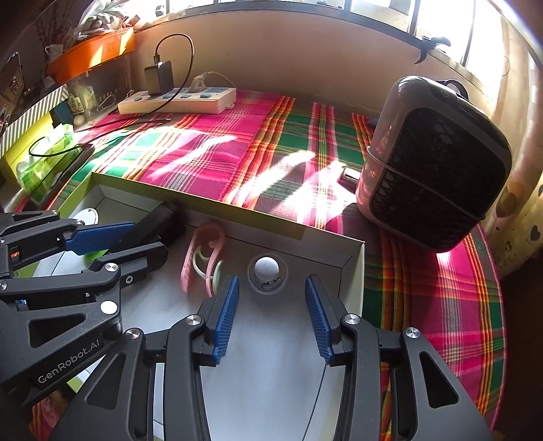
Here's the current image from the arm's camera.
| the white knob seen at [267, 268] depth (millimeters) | 106 |
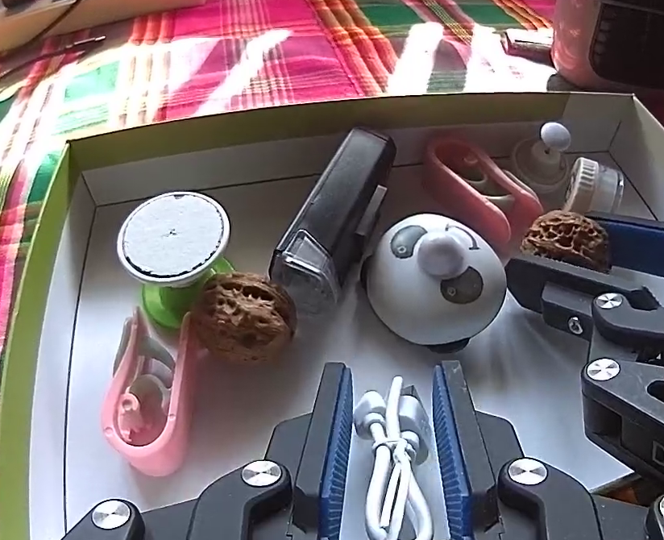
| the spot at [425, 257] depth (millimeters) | 142 |
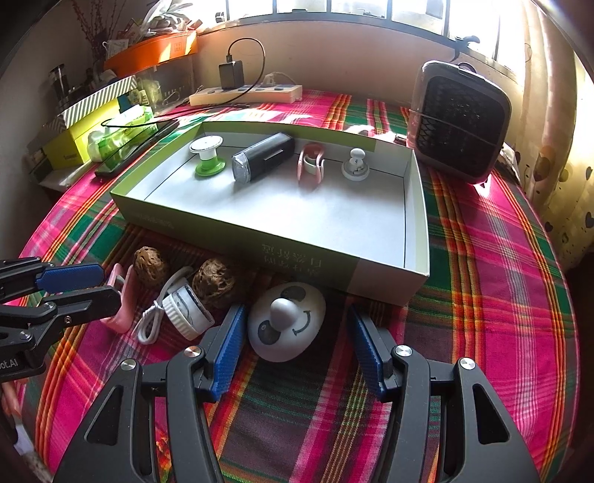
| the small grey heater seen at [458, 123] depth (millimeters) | 165 |
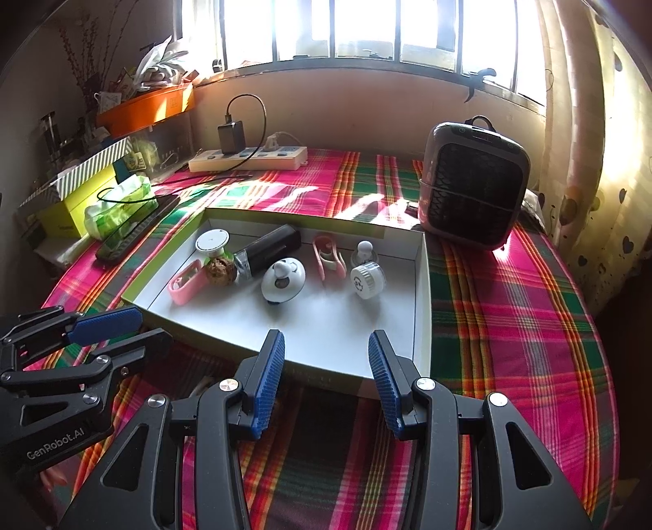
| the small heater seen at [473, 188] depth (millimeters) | 207 |
